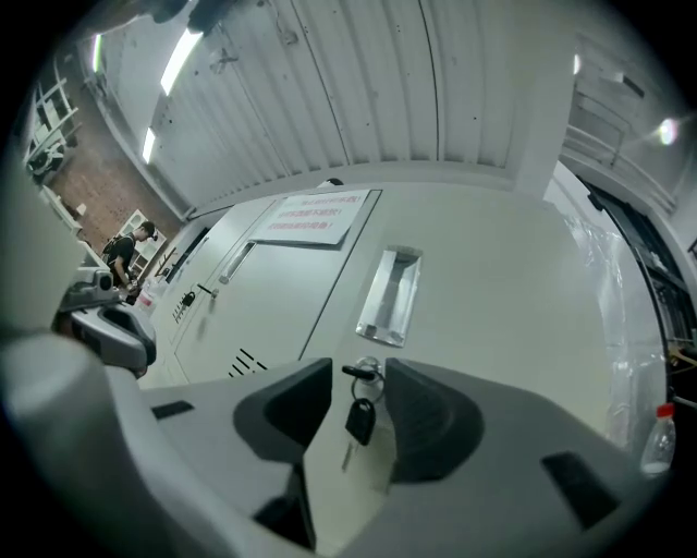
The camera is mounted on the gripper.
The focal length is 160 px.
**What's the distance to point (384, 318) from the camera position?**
5.8 inches, roughly.

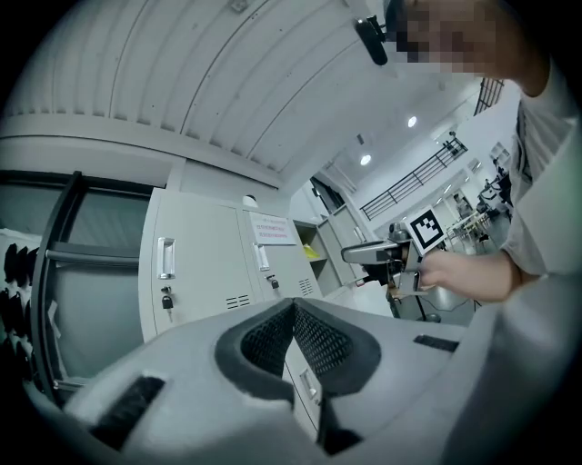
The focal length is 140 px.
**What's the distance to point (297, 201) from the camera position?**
79.1 inches, roughly.

